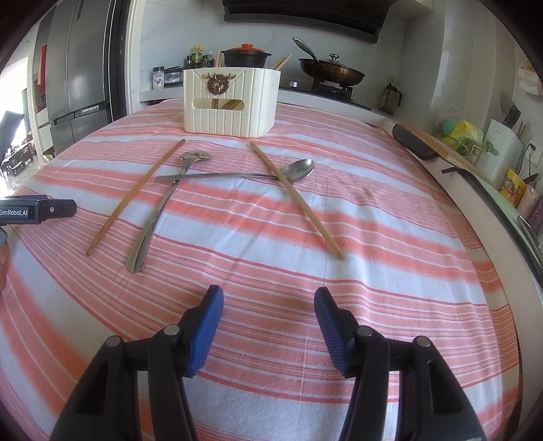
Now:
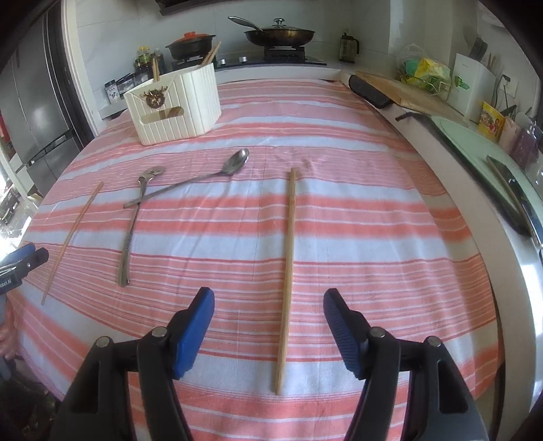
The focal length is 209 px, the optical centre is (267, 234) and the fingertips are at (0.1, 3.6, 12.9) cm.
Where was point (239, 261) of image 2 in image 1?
[306, 275]
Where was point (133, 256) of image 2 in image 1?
[157, 238]
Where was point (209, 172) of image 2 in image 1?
[265, 173]
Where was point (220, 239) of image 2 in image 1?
[282, 245]
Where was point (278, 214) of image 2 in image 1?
[348, 233]
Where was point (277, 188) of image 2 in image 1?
[343, 207]
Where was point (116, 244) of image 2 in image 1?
[137, 218]
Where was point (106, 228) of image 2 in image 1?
[127, 197]
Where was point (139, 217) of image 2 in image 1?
[174, 197]
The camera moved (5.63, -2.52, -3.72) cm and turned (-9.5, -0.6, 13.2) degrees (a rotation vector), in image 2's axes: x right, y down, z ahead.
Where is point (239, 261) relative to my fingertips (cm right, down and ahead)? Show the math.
Match in image 1: (306, 275)
Lens distortion: small
Without the rotation = (306, 275) rotated by (9.5, 0.6, -13.2) degrees = (312, 230)
Parallax in x = 312 − 239 = 73 px
Pixels from centre = 312 − 267 = 45 px
Depth = (focal length × move right − pixels from centre × move ahead) ÷ parallax = (209 × 5.63 − 45 × (-3.72)) ÷ 73 = (1176.67 − (-167.4)) ÷ 73 = 1344.07 ÷ 73 = 18.4 cm
Right of the camera = (x − centre x) × depth ÷ focal length = (239 − 267) × 18.4 ÷ 209 = -2.5 cm
Down from the camera = (y − centre y) × depth ÷ focal length = (261 − 234) × 18.4 ÷ 209 = 2.4 cm
From the fingertips = (right, down, depth) − fingertips = (-2.5, 2.4, 18.4) − (0.1, 3.6, 12.9) = (-2.6, -1.2, 5.5) cm
Would closing now pinch that exact spot? no
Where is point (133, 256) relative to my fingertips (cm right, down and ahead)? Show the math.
Match in image 1: (157, 238)
Lens distortion: noticeable, but triangulation still works here
Without the rotation = (157, 238) rotated by (9.5, 0.6, -13.2) degrees = (160, 228)
Parallax in y = 228 − 256 = -28 px
Pixels from centre = 228 − 234 = -6 px
Depth = (focal length × move down − pixels from centre × move ahead) ÷ parallax = (209 × (-2.52) − (-6) × (-3.72)) ÷ (-28) = (-526.68 − 22.32) ÷ (-28) = -549 ÷ (-28) = 19.6 cm
Right of the camera ≈ -14.8 cm
Down from the camera ≈ 2.4 cm
From the fingertips = (right, down, depth) − fingertips = (-14.8, 2.4, 19.6) − (0.1, 3.6, 12.9) = (-14.9, -1.2, 6.7) cm
Would closing now pinch that exact spot? no
